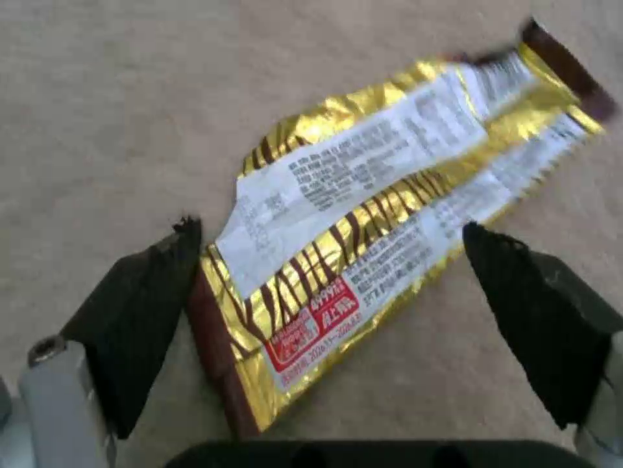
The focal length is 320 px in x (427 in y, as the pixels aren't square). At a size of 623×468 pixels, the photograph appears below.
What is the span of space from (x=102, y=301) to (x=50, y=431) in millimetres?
25

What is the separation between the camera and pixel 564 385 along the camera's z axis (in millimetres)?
77

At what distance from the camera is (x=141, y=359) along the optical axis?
0.080 metres

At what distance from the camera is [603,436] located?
68 millimetres

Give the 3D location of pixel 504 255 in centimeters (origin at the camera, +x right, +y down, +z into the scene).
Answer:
(5.9, 0.4, 9.6)

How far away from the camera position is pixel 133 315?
0.254 feet

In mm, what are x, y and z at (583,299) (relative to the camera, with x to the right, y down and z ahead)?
(66, 12, 77)

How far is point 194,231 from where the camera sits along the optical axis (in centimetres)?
12.0

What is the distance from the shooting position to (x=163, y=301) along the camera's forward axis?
9.1cm

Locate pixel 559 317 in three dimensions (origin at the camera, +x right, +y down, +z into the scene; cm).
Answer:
(6.1, 1.5, 7.8)

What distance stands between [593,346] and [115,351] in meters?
0.107

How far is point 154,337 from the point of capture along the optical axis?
0.086 meters

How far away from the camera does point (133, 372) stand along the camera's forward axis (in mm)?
77

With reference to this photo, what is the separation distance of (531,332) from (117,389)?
0.106m

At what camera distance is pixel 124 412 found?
0.073 m

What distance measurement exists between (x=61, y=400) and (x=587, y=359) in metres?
0.111
